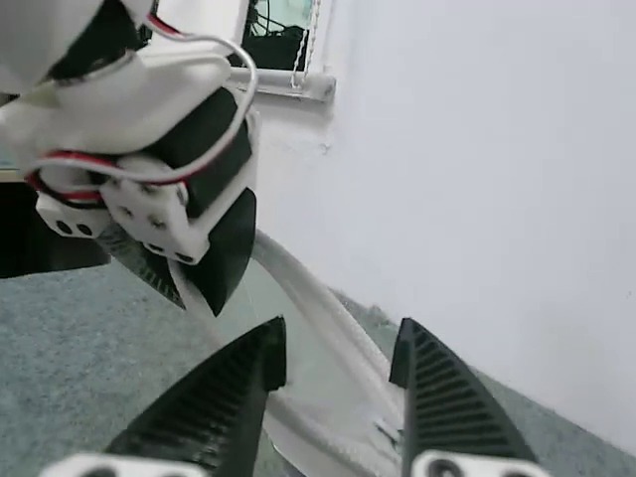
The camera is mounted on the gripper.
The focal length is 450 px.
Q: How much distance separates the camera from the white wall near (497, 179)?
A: That's 43.9 cm.
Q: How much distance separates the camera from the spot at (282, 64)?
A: That's 66.3 cm.
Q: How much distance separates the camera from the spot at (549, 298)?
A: That's 41.5 cm.
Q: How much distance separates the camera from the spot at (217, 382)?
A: That's 9.5 cm.
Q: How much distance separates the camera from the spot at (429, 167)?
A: That's 49.0 cm.
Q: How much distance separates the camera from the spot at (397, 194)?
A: That's 52.1 cm.
